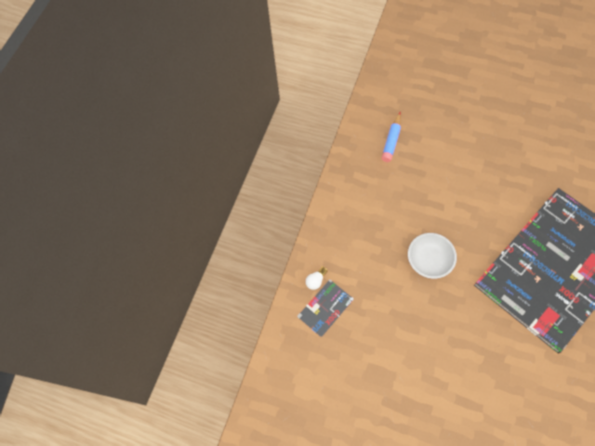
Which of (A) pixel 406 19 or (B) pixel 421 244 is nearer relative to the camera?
(B) pixel 421 244

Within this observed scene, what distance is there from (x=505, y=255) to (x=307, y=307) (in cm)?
34.8

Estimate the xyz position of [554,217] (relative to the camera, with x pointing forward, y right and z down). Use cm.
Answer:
(93.9, 44.8, -0.9)

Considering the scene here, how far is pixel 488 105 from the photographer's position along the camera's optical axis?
1048 mm

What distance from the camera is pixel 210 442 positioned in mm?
1490

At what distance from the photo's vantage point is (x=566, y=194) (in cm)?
95.5

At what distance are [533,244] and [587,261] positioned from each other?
90 mm

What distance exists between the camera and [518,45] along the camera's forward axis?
1099mm

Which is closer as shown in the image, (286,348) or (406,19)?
(286,348)

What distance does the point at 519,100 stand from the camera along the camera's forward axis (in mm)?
1048

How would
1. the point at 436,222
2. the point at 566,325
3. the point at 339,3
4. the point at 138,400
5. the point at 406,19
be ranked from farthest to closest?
the point at 339,3, the point at 138,400, the point at 406,19, the point at 436,222, the point at 566,325

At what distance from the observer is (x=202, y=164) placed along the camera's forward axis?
1396mm

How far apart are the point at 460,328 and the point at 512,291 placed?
4.23 inches

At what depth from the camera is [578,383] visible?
843 mm

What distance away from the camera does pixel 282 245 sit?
1.704 meters

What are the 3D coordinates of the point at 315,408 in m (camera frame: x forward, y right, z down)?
(0.847, 0.029, 0.292)

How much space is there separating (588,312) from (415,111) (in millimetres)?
470

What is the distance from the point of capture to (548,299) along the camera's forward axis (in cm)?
88.5

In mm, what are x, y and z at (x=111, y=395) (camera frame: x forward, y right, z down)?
(1279, -442, 409)

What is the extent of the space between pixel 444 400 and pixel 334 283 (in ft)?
0.835

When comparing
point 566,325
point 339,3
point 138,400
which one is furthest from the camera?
point 339,3

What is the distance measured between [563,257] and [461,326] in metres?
0.213
